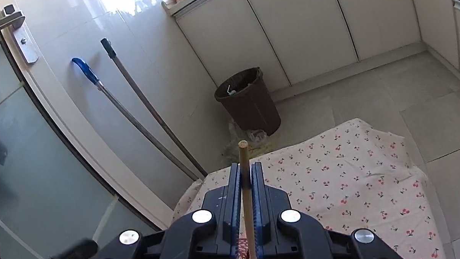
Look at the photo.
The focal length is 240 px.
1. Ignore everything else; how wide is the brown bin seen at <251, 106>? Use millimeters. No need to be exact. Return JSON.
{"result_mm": 218}
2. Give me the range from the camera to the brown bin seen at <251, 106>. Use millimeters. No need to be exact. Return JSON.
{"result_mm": 1090}
